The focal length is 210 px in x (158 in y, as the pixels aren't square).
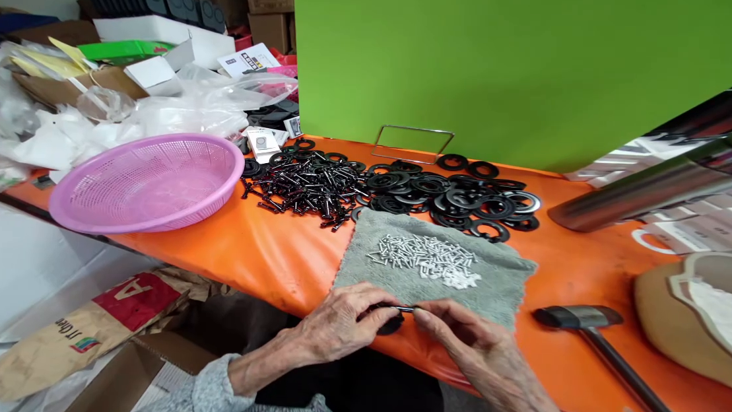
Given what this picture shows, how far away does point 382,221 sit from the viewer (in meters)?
0.389

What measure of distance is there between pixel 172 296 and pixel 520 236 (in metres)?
0.850

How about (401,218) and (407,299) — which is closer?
(407,299)

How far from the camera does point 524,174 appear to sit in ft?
1.947

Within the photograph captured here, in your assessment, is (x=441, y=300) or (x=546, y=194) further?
(x=546, y=194)

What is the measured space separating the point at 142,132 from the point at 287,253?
529 millimetres

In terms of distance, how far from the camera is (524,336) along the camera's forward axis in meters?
0.334

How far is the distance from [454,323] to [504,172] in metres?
0.445

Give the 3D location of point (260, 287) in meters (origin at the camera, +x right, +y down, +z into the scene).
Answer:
(-0.153, 0.164, 0.273)

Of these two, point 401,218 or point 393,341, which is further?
point 401,218

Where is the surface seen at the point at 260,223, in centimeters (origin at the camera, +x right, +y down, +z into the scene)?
(-19.1, 4.5, 34.6)

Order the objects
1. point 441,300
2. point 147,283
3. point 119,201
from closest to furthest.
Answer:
point 441,300 → point 119,201 → point 147,283

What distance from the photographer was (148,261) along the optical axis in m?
0.492

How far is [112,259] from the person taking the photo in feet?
1.328

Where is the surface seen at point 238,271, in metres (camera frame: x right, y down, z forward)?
(-0.195, 0.139, 0.278)

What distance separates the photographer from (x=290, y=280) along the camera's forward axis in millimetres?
288

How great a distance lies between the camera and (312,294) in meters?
0.286

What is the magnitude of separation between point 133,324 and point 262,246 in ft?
1.708

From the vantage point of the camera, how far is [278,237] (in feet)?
1.099

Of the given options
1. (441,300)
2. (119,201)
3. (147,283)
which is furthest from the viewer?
(147,283)

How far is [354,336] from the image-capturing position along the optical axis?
203 mm

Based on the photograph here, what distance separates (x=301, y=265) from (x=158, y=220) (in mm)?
232

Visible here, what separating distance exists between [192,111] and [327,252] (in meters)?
0.526
